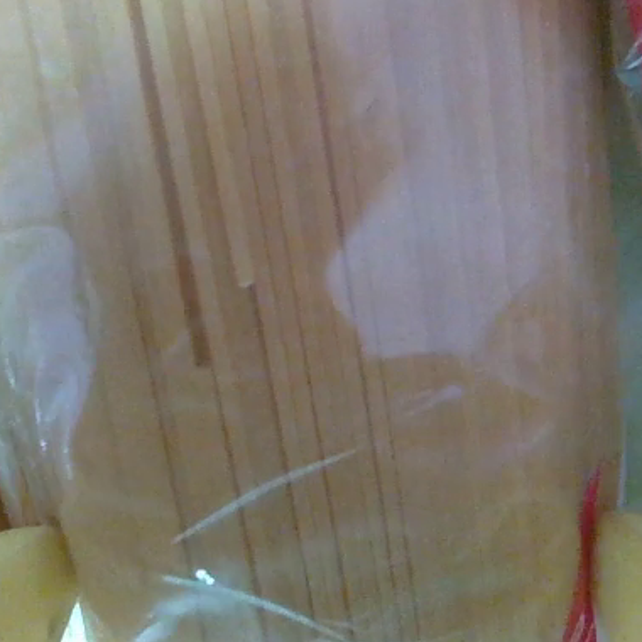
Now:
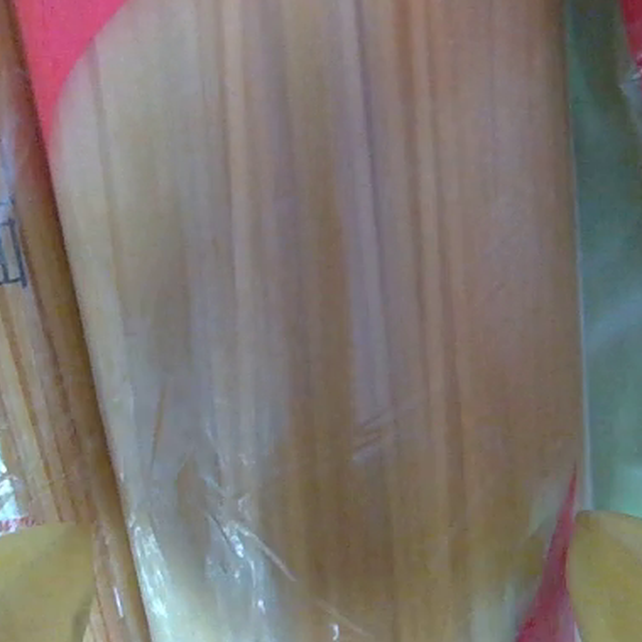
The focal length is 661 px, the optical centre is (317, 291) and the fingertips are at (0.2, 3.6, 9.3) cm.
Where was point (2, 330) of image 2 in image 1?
out of view
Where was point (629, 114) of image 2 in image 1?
[627, 108]
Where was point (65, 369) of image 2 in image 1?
out of view
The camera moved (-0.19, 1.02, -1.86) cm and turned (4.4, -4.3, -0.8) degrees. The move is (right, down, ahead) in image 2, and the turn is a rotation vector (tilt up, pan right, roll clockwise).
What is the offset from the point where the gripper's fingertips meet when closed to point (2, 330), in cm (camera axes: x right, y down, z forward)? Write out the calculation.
In image 1: out of view, so can't triangulate
Depth by eye ≈ 10.2 cm
Right of the camera = (x - centre x) · depth / focal length = (2 - 317) · 10.2 / 661 = -4.9 cm
Down from the camera = (y - centre y) · depth / focal length = (330 - 291) · 10.2 / 661 = 0.6 cm
Offset = (right, down, depth) - fingertips = (-4.9, 0.6, 10.2) - (0.2, 3.6, 9.3) = (-5.1, -3.0, 0.9) cm
Between the fingers? no
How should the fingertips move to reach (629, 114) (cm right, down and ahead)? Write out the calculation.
In image 1: (627, 108)
Lens distortion: small
Corrected for the turn = (627, 108) rotated by (-4.4, 4.3, 0.8) degrees = (686, 160)
Disparity in x = 686 - 629 = 57 px
Pixels from centre = 686 - 317 = 369 px
Depth = (focal length · move right - pixels from centre · move ahead) / disparity = (661 · (-0.19) - 369 · (-1.86)) / 57 = (-125.59 - (-686.34)) / 57 = 560.75 / 57 = 9.8 cm
Right of the camera = (x - centre x) · depth / focal length = (629 - 317) · 9.8 / 661 = 4.6 cm
Down from the camera = (y - centre y) · depth / focal length = (114 - 291) · 9.8 / 661 = -2.6 cm
Offset = (right, down, depth) - fingertips = (4.6, -2.6, 9.8) - (0.2, 3.6, 9.3) = (4.4, -6.2, 0.5) cm
Between the fingers? no
